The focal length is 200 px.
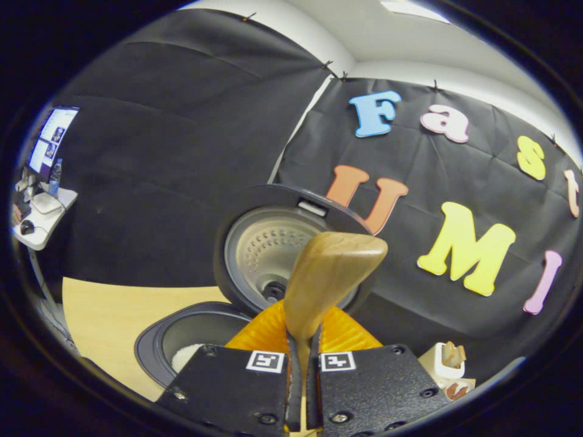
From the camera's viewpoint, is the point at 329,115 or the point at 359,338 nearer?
the point at 359,338

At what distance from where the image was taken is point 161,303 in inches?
15.37

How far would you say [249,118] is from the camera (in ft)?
2.987

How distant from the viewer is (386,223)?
26.69 inches

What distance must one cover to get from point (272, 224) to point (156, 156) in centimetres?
77.8

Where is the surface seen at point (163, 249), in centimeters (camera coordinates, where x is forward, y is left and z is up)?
(78.4, 61.2, -16.1)

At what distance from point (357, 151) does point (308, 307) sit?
853 millimetres

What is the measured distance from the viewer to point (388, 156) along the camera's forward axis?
728 mm

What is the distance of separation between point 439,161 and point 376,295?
671 mm

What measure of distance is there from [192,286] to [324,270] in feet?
3.466

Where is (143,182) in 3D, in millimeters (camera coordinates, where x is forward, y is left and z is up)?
(668, 650, 179)

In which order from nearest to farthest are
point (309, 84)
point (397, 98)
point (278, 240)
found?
point (278, 240) < point (397, 98) < point (309, 84)

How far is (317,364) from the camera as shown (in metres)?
0.061

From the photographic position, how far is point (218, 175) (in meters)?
0.903

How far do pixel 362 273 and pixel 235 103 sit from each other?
3.584ft

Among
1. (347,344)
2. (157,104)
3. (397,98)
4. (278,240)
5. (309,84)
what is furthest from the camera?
(309,84)

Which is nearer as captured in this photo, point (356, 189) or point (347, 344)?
point (347, 344)

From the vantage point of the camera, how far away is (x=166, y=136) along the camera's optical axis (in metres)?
0.677

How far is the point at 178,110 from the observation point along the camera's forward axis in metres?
0.661

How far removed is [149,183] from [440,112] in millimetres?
1431

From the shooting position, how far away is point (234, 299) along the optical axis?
1.022 ft

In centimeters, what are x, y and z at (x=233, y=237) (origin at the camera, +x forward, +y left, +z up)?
(28.0, 8.6, -3.2)

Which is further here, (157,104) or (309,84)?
(309,84)
